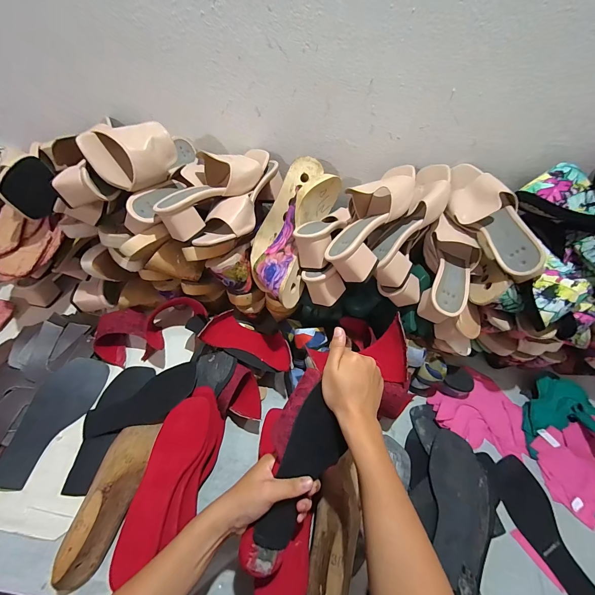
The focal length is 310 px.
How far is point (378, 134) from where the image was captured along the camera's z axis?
54.4 centimetres

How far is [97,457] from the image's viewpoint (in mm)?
483

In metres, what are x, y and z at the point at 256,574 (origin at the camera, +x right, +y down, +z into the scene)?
(-0.044, 0.299, 0.329)

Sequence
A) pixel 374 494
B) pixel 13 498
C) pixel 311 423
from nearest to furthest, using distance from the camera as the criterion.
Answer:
pixel 374 494
pixel 311 423
pixel 13 498

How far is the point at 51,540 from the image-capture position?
16.89 inches

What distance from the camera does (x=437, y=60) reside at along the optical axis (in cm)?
44.8

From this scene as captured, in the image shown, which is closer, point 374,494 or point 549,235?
point 374,494

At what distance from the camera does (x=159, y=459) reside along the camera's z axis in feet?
1.456

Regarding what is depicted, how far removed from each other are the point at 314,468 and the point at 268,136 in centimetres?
55.0

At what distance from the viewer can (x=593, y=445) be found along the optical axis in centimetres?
53.5

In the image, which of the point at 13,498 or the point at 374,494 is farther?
the point at 13,498

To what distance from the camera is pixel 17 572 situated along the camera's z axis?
1.338 ft

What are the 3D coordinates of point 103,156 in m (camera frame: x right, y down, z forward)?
(-0.278, -0.202, 0.437)

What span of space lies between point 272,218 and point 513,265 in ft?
1.310

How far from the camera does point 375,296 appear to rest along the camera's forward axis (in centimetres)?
54.6

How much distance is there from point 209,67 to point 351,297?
1.493ft

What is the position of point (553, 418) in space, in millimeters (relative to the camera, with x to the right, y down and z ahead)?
(477, 226, 568)

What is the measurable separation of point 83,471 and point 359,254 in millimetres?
540

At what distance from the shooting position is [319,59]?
1.535 feet

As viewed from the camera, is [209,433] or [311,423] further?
[209,433]

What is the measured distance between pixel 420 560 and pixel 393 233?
415 millimetres

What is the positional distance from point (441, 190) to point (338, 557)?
21.22 inches

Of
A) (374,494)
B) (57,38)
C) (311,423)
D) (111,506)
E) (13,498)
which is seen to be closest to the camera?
(374,494)
